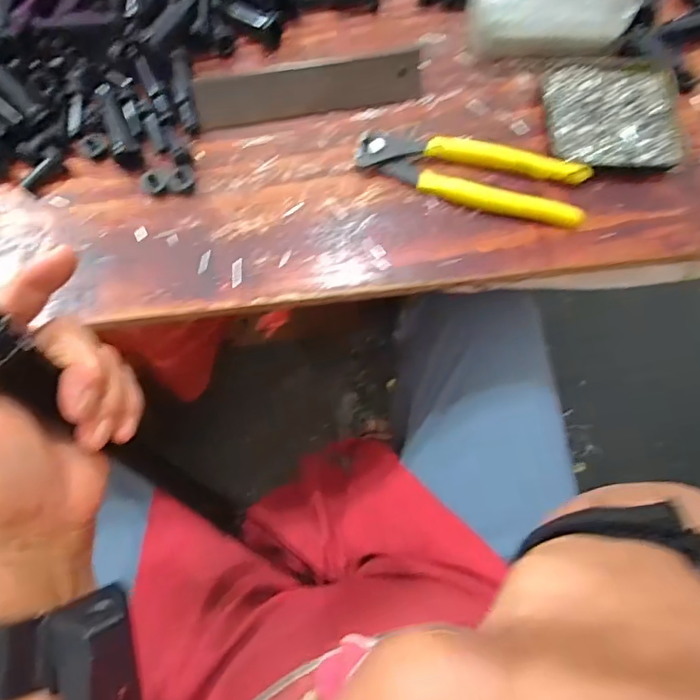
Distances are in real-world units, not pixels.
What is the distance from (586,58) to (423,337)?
278mm

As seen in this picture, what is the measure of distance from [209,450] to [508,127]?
0.83 meters

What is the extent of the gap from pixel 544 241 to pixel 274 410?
2.566ft

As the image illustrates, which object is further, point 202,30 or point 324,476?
point 324,476

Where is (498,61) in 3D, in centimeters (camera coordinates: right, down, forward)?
(11.9, -23.2, 42.5)

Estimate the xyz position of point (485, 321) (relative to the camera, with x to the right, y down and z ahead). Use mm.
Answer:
(133, -28, 520)

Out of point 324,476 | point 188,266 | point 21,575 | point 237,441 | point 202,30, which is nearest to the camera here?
point 21,575

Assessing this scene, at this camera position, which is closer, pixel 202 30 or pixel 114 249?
pixel 114 249

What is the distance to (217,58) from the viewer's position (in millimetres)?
428

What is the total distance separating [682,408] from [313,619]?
159.0 cm

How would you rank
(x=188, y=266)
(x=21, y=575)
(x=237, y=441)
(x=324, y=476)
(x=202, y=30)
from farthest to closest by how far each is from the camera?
(x=237, y=441)
(x=324, y=476)
(x=202, y=30)
(x=188, y=266)
(x=21, y=575)

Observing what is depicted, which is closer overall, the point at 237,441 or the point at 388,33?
the point at 388,33

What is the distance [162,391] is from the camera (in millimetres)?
999

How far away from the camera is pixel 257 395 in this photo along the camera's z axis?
1075 millimetres

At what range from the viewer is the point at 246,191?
1.275 ft

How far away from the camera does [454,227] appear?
39.2 centimetres

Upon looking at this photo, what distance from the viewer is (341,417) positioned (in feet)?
3.58

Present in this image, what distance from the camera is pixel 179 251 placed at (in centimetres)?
37.3

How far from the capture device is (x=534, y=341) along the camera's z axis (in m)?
0.52

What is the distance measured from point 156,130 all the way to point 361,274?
0.19 meters

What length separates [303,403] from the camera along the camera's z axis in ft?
3.58

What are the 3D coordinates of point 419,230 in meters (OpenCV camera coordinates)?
(0.051, -0.089, 0.390)

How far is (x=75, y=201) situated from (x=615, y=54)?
43.3 cm
